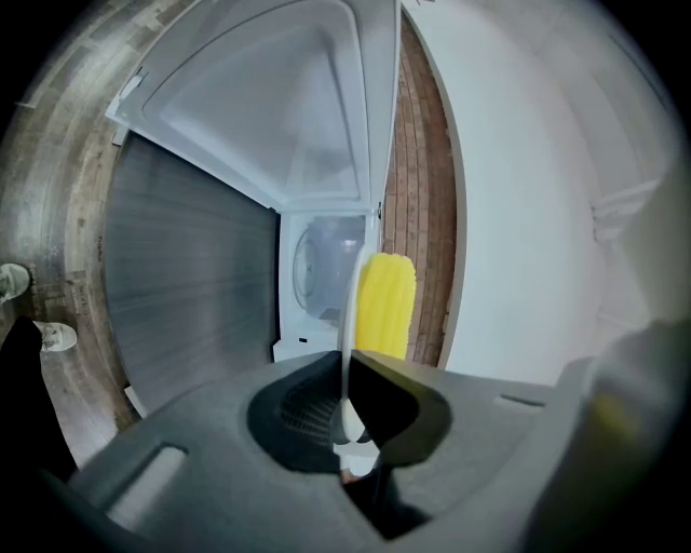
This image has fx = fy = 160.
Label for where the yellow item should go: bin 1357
I need to know which is nearer the camera, the corn seen at <384, 306> or pixel <263, 196>. Answer: The corn seen at <384, 306>.
Pixel <406, 302> further away than pixel <414, 210>? True or false? Answer: False.
distance camera pixel <236, 301>
Use m. A rough figure will do. Answer: About 0.27 m.
how about pixel <224, 161>, is it farther than 0.37 m from the camera
True or false? Answer: False.
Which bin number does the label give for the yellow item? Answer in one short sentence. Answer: The yellow item should go in bin 1357.
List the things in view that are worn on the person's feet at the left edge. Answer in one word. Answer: Shoes
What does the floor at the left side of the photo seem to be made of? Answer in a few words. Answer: Wood or wood-look planks
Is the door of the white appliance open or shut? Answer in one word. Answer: Open
